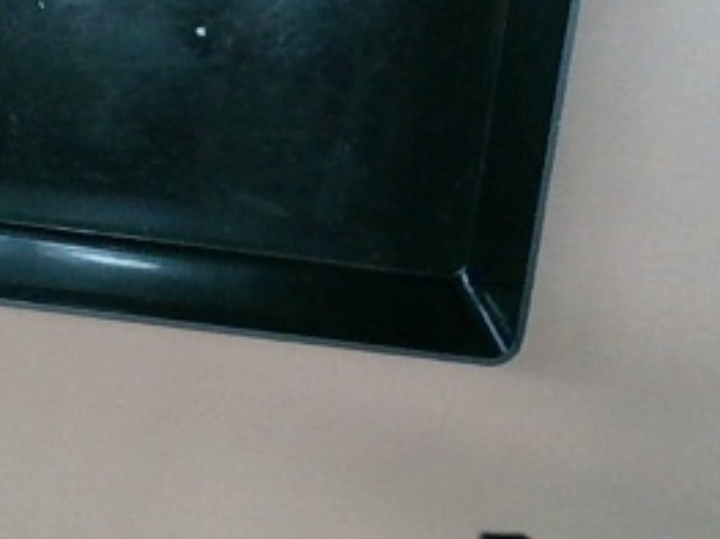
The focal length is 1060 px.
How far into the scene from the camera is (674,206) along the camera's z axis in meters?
0.566

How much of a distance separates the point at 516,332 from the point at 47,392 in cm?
26.5

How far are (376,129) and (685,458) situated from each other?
0.806 ft

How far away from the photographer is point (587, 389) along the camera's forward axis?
590mm

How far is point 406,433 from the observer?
59.3 centimetres

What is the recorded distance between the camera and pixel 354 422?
590 mm

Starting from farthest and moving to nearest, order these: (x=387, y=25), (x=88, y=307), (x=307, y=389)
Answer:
(x=307, y=389) → (x=387, y=25) → (x=88, y=307)

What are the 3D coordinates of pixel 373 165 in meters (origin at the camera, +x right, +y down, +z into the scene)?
(0.006, -0.055, 0.552)

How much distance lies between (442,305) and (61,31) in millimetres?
238

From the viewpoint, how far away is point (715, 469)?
1.985ft

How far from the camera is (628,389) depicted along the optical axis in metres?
0.591

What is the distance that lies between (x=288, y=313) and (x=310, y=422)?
10.5cm

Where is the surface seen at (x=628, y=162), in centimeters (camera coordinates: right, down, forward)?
(13.6, -5.6, 55.9)

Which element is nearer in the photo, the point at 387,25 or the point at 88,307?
the point at 88,307

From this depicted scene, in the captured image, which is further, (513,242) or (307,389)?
(307,389)

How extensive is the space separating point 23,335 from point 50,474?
82 millimetres

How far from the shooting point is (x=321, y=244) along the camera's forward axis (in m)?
0.562

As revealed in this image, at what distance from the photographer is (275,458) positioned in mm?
593

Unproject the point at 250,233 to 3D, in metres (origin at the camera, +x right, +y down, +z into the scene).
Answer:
(-0.059, -0.019, 0.559)

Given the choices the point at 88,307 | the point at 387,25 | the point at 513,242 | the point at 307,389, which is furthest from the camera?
the point at 307,389

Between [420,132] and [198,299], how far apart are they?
144 millimetres

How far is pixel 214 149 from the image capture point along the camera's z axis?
54.6 cm
